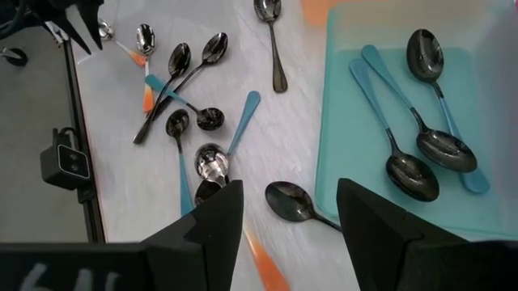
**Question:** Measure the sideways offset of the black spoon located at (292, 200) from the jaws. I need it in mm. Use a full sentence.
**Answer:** Centering the tool tip on the black spoon located at (292, 200) calls for a sideways translation of 21 millimetres right.

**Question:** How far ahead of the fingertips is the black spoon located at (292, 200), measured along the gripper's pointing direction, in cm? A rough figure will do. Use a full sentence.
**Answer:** Counting only the direction the gripper points, the black spoon located at (292, 200) is ahead of the jaw tips by 14 centimetres.

